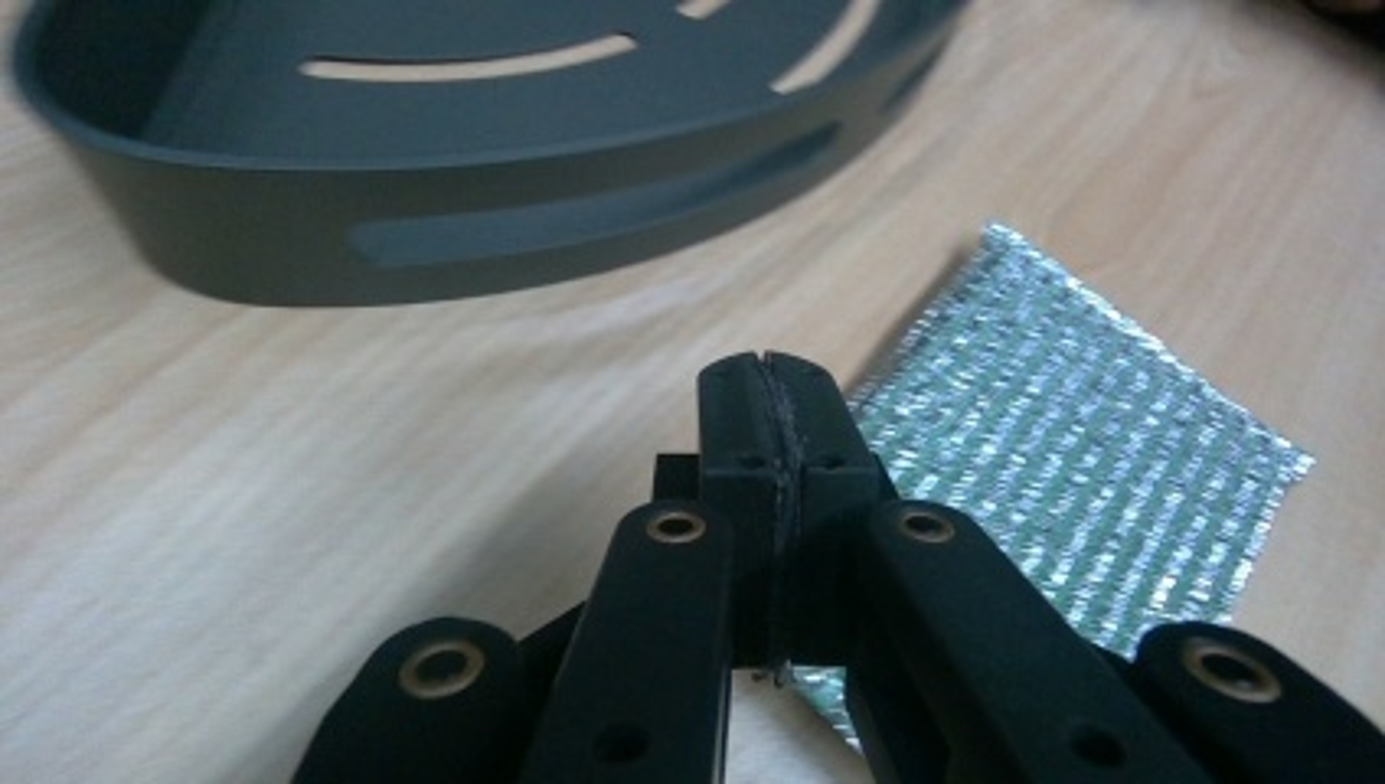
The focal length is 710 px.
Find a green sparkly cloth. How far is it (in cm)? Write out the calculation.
Location: (1040, 423)
Edges: (913, 327), (1243, 583)
Size in the image = √((1243 - 913)² + (583 - 327)²) = 418 px
True size ≈ 8.6 cm
Depth = focal length · true size / size in the image = 710 · 8.6 / 418 = 14.6 cm
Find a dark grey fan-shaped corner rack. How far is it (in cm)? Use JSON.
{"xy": [426, 181], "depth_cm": 12.2}
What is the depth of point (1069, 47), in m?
0.252
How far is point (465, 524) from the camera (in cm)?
13.4
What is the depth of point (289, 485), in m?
0.130
